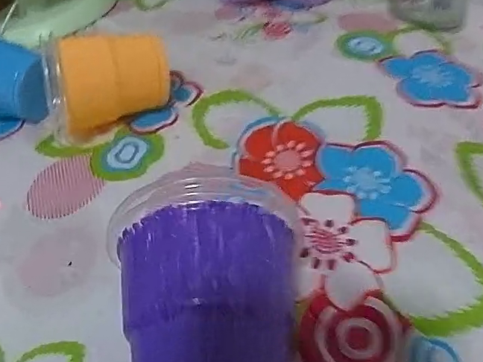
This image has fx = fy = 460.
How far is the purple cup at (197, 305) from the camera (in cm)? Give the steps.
Actual size: about 5.8 cm
Opposite edges: (122, 305), (294, 305)
Apparent size = 294 - 122 = 172 px
Depth = focal length * actual size / apparent size = 460 * 5.8 / 172 = 15.5 cm
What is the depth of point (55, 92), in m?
0.315
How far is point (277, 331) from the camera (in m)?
0.147
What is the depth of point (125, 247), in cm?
16.2
